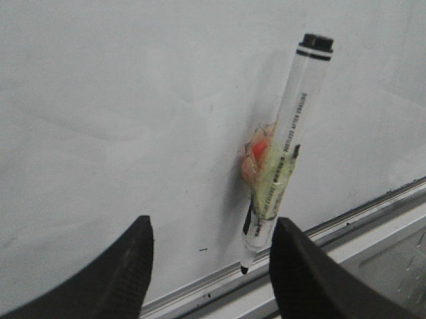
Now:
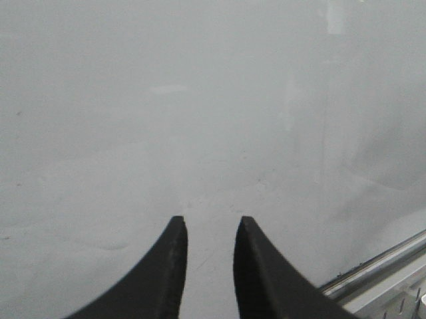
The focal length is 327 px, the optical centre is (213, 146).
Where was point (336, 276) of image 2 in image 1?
[386, 193]
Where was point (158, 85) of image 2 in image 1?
out of view
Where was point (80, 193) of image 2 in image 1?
[66, 55]
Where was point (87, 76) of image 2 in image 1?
out of view
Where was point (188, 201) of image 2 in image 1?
[221, 84]
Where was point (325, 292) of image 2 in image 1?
[371, 209]
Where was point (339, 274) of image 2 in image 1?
[389, 191]
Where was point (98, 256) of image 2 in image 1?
[101, 151]
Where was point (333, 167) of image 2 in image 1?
[412, 55]
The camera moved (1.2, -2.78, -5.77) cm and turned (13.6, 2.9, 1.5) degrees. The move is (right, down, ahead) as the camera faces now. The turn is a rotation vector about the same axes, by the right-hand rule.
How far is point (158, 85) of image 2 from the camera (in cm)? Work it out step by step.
Same point in image 1: out of view, so can't triangulate
Depth by eye ≈ 18.7 cm
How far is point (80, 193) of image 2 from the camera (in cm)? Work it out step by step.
Same point in image 1: (66, 55)
Lens distortion: small
Without the rotation = (66, 55) rotated by (-13.6, -2.9, -1.5) degrees = (50, 138)
Parallax in y = 138 - 193 = -55 px
Pixels from centre = 138 - 146 = -8 px
Depth = (focal length × move down - pixels from centre × move ahead) / parallax = (327 × (-2.78) - (-8) × (-5.77)) / (-55) = (-909.06 - 46.16) / (-55) = -955.22 / (-55) = 17.4 cm
